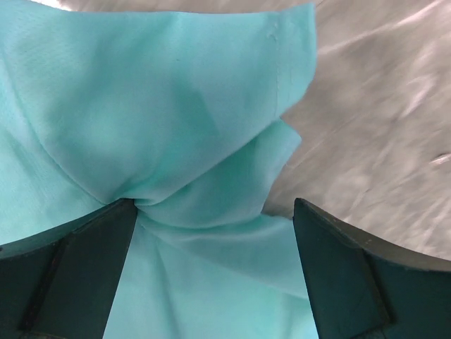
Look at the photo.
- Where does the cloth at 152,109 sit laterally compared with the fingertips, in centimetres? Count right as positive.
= -3.0
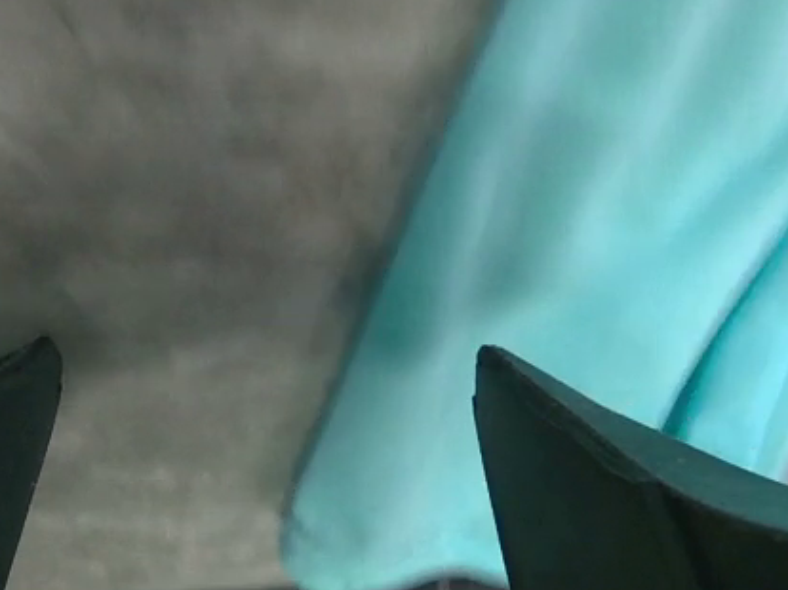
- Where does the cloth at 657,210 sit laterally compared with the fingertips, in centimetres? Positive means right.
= 9.0
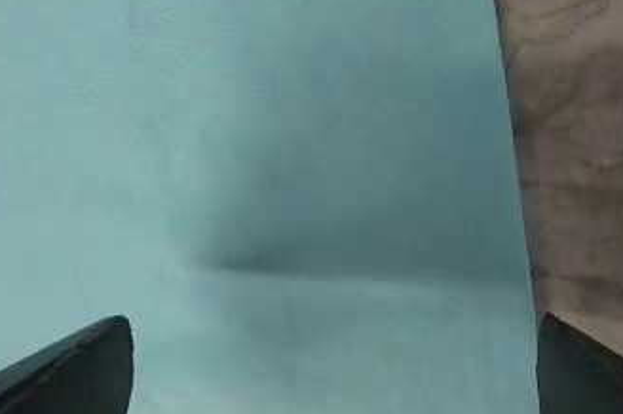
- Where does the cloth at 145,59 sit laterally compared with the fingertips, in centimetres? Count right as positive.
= -3.7
